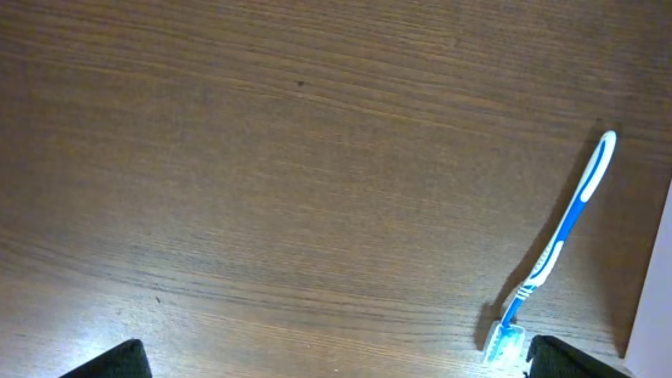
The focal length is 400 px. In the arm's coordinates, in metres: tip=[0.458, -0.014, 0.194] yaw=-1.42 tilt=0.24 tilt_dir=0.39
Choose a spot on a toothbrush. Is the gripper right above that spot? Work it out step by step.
Toothbrush: at (506, 339)
Going straight down, the gripper lands at: (358, 205)
Error right in the image ≈ 0.115 m
Error up in the image ≈ -0.099 m
Image right, in the arm's axes = (cos(yaw), sin(yaw)) = (cos(-1.42), sin(-1.42)) = (0.150, -0.989)
Image up, in the arm's axes = (-sin(yaw), cos(yaw)) = (0.989, 0.150)
Move = error right × image right + error up × image up = 0.115 × (0.150, -0.989) + (-0.099) × (0.989, 0.150) = (-0.081, -0.129) m
Target = tip + move = (0.458, -0.014) + (-0.081, -0.129) = (0.377, -0.143) m
Length of the move = √((-0.081)² + (-0.129)²) = 0.152 m
Lined up (within 0.02 m)? 0.152 ≥ 0.02, so no
